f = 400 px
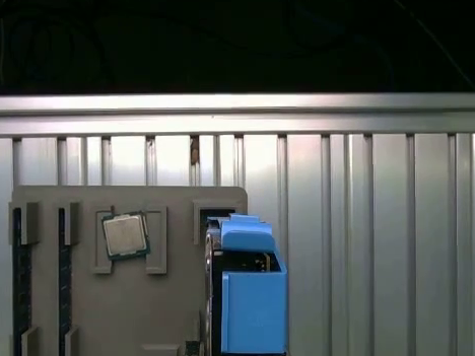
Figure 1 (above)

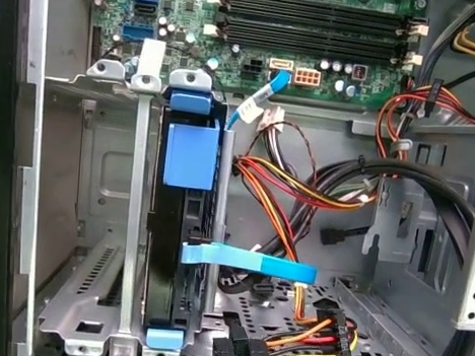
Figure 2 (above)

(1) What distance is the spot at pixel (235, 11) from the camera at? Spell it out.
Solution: Twenty-nine centimetres
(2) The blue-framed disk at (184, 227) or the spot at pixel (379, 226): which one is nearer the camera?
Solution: The blue-framed disk at (184, 227)
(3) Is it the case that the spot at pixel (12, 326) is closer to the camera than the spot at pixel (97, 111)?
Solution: Yes
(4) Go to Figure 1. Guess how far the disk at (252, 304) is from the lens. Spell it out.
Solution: Twelve centimetres
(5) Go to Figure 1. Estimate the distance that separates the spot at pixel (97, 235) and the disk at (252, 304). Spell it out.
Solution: Twenty-five centimetres
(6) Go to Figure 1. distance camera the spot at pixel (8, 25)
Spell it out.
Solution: One hundred fourteen centimetres
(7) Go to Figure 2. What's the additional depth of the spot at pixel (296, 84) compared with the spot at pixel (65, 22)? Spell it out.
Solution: Seven centimetres
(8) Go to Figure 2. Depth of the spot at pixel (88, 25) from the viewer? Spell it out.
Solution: Twenty-eight centimetres
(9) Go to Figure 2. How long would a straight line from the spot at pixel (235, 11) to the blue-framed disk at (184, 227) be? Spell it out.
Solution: Eighteen centimetres
